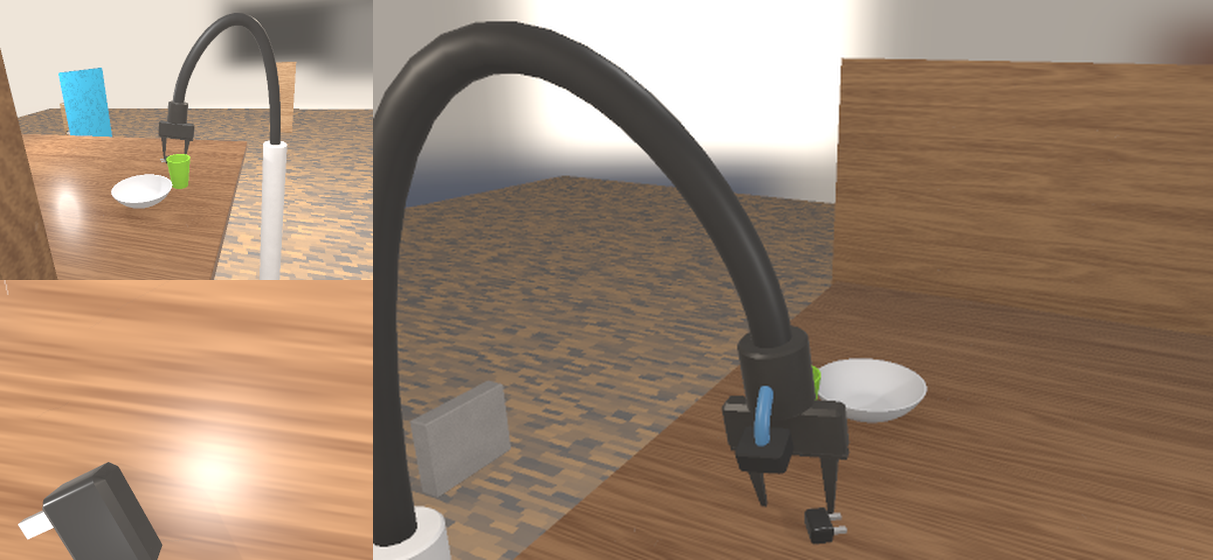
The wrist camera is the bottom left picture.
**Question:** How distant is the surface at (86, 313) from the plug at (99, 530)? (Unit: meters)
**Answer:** ~0.067 m

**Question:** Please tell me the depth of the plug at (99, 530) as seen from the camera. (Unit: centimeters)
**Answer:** ~10.9 cm

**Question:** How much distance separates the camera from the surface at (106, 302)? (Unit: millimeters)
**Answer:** ~115 mm

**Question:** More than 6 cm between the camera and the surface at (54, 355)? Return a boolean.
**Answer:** true

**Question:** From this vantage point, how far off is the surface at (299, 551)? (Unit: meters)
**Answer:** ~0.122 m

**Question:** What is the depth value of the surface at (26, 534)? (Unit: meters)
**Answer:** ~0.120 m

